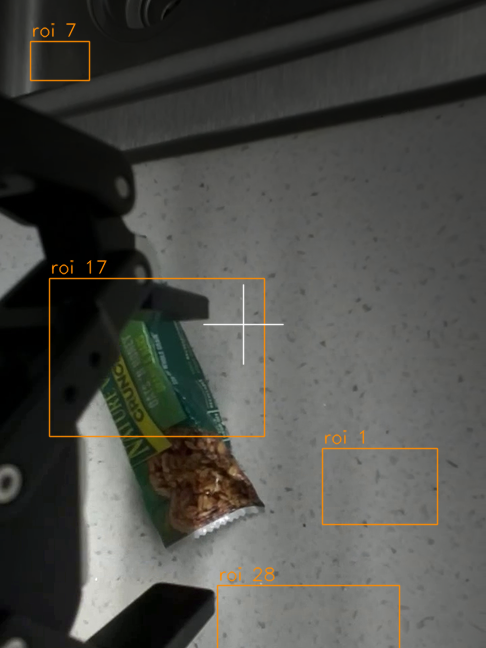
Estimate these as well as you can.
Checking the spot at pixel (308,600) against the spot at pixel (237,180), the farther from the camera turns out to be the spot at pixel (237,180).
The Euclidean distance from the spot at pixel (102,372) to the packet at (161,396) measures 0.103 m.
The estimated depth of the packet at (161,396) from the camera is 0.193 m.
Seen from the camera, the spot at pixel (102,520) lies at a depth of 0.227 m.
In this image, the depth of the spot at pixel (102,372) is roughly 0.092 m.
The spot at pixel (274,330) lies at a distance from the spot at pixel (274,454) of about 0.051 m.
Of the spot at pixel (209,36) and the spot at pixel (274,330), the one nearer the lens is the spot at pixel (274,330).
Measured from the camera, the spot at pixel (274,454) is 0.197 m away.
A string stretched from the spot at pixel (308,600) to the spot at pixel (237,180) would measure 0.175 m.
